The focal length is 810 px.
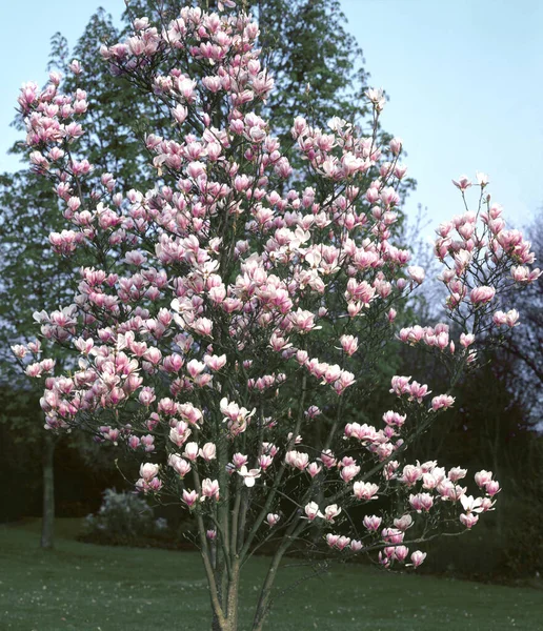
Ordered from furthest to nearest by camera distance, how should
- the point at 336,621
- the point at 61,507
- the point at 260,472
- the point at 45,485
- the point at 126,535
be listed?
1. the point at 61,507
2. the point at 126,535
3. the point at 45,485
4. the point at 336,621
5. the point at 260,472

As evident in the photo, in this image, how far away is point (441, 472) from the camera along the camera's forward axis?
14.7ft

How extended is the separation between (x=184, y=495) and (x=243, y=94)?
7.97 feet

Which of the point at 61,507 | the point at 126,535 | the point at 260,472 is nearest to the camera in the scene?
the point at 260,472

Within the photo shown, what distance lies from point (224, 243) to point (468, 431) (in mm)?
21321

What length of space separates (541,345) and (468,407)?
3214mm

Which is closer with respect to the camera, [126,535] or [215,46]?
[215,46]

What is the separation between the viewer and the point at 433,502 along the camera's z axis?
465 centimetres

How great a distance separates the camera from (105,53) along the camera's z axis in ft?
17.5

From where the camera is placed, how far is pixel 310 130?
205 inches

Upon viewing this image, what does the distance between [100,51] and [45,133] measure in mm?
674

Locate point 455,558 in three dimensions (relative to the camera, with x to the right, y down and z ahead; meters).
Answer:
(4.30, 5.71, 19.02)

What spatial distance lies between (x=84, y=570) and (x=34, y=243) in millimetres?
7370

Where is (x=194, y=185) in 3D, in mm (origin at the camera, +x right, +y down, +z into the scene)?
(-470, -789, 4926)

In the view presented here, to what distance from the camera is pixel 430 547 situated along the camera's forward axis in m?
19.8

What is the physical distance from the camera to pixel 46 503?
66.4 ft

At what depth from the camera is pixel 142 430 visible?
448 centimetres

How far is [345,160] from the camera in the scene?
4801 millimetres

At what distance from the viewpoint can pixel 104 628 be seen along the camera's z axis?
36.6 ft

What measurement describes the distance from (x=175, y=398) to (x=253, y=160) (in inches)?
61.1

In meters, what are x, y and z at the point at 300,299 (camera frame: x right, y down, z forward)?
(0.17, -0.10, 4.88)

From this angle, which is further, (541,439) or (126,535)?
(126,535)
